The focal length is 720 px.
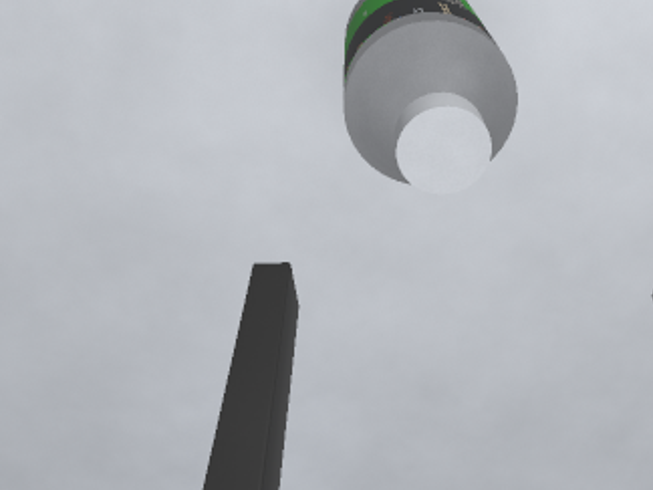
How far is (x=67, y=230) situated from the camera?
38.9cm

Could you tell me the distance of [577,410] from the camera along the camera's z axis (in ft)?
1.47

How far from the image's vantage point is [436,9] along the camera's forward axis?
0.25 meters

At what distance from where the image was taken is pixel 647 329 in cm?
41.3

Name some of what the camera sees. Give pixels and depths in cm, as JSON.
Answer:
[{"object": "bottle", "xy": [426, 85], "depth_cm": 22.7}]

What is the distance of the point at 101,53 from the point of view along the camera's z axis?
13.32 inches

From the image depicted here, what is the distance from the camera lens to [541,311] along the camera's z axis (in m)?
0.41

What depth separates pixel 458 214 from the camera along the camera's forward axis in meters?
0.38
